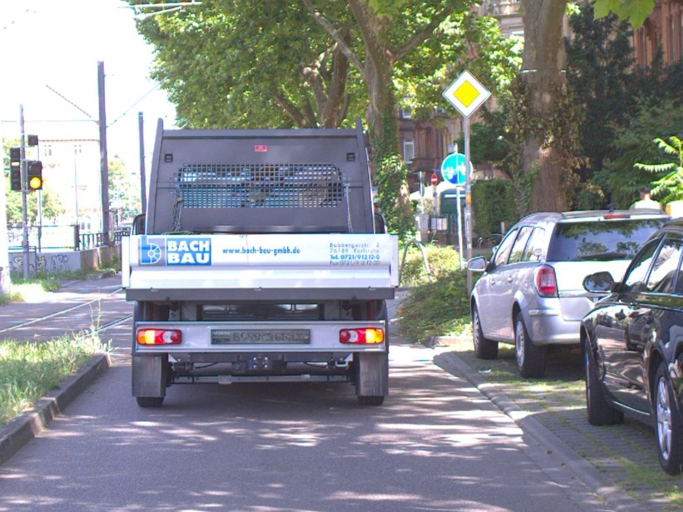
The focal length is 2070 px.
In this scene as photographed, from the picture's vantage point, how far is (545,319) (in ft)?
61.0

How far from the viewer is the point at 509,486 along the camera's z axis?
12.0m

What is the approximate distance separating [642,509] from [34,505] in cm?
331

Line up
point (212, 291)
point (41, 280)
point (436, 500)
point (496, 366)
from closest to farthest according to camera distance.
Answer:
point (436, 500) < point (212, 291) < point (496, 366) < point (41, 280)

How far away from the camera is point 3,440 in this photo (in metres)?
13.6

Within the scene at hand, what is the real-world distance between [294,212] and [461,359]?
4913 mm

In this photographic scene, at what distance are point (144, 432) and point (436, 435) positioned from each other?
2153 millimetres

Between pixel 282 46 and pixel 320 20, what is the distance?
1.60m

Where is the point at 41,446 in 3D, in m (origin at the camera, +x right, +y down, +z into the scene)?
(-2.02, 1.28, 13.92)

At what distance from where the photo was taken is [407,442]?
570 inches

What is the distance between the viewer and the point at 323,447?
1416 cm

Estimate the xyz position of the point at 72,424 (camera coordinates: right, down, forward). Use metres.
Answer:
(-2.04, 1.27, 15.64)

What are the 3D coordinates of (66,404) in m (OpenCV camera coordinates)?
(-2.14, 1.15, 16.05)

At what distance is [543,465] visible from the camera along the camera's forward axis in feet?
43.0

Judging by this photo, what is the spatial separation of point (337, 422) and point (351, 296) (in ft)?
3.78

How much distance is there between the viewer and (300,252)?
15.1 metres

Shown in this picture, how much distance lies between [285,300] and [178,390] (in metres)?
1.35

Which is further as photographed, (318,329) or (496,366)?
(496,366)

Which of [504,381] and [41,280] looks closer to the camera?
[504,381]

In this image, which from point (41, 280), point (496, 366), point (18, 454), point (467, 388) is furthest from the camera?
point (41, 280)

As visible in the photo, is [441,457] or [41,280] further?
[41,280]

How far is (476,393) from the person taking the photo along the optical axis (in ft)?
59.6

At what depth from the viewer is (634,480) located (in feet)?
39.6
